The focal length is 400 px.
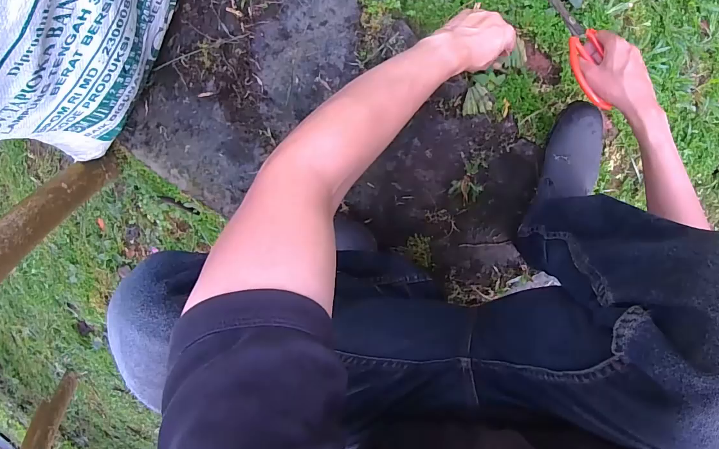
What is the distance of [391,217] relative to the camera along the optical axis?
0.581 meters

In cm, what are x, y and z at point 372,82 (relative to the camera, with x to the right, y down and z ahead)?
(0.9, -12.3, 33.0)

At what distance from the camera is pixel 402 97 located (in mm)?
344

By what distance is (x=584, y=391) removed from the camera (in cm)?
22.3

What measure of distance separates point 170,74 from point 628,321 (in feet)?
1.908

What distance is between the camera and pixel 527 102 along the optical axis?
20.66 inches

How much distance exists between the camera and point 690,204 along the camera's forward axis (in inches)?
11.91

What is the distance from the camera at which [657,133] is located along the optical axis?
31.8cm

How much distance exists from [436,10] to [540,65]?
0.610 ft

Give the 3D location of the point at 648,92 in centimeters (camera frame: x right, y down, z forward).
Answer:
(31.4, -14.5, 33.2)

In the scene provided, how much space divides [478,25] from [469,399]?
0.420 metres

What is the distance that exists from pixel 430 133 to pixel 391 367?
0.316 metres

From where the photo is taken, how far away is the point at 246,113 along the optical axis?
51.7 centimetres

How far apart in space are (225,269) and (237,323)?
3.9cm

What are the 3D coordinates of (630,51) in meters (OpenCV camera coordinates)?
(0.301, -0.197, 0.341)

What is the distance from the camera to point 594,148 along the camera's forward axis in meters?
0.479

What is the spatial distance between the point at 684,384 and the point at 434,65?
35.4cm

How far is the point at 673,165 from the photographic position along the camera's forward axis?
1.018ft
